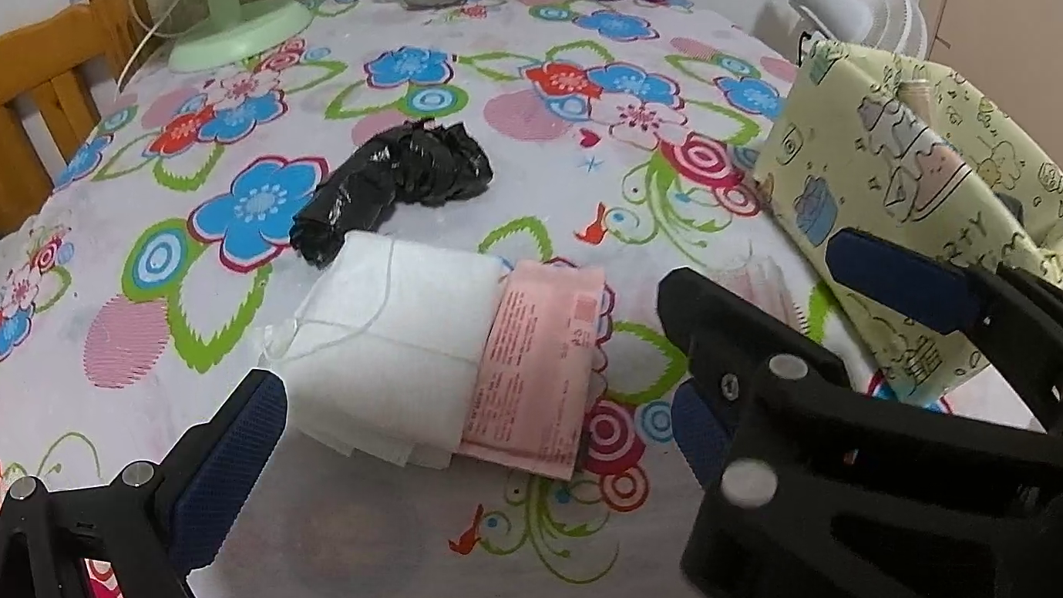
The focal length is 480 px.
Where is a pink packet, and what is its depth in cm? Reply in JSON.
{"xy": [526, 412], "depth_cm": 14.9}
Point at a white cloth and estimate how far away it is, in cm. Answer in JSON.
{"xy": [376, 360], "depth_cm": 14.7}
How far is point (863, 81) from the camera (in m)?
0.14
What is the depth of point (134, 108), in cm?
35.7
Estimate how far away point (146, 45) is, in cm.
47.9
